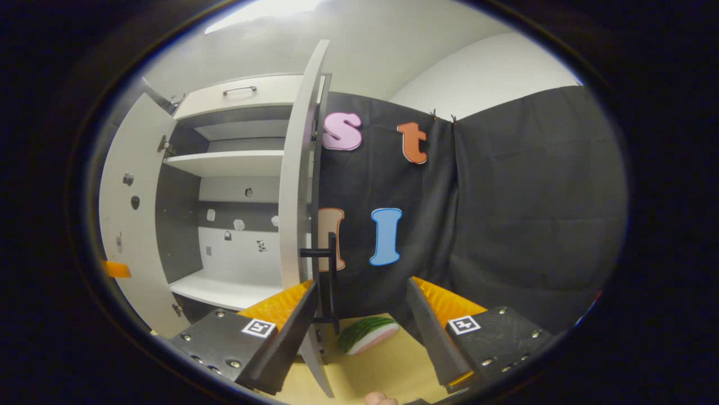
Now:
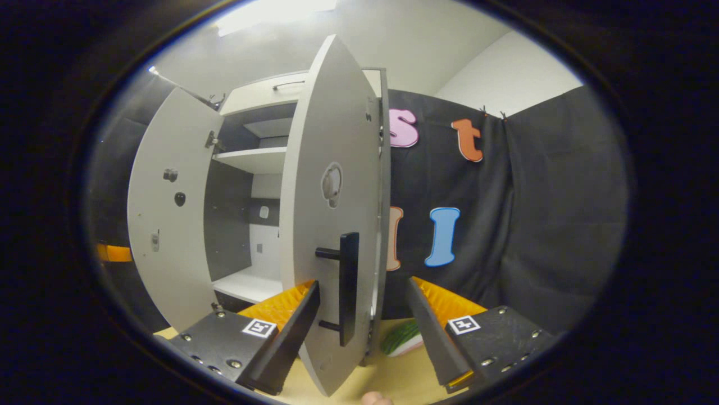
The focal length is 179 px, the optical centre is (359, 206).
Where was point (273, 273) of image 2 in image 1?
[226, 275]
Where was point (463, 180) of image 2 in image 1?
[406, 181]
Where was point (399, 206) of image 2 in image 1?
[339, 207]
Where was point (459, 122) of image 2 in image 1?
[405, 126]
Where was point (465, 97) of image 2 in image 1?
[417, 101]
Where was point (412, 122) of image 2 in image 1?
[357, 126]
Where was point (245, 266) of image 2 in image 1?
[197, 269]
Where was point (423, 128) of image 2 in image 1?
[368, 131]
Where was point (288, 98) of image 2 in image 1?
[237, 103]
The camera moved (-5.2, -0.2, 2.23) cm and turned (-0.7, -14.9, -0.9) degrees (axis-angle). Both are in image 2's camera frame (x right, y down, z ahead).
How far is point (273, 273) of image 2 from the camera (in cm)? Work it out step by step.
Same point in image 1: (226, 275)
Lens distortion: too large to triangulate
Depth ≈ 64.0 cm
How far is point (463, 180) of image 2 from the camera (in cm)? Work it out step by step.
Same point in image 1: (406, 181)
Lens distortion: too large to triangulate
Depth ≈ 75.1 cm
